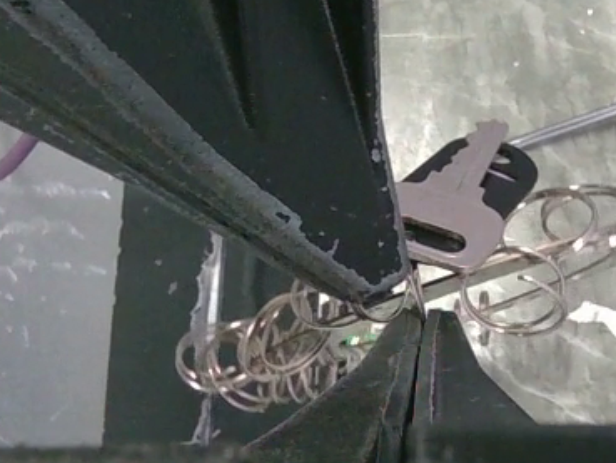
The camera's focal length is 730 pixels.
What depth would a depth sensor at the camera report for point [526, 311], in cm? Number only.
32.1
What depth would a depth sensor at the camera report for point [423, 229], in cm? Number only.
15.4
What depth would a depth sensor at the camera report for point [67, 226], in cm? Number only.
40.8
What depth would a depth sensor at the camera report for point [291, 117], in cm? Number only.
10.7
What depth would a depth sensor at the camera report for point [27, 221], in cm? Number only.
41.6
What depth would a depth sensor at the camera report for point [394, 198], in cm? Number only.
12.2
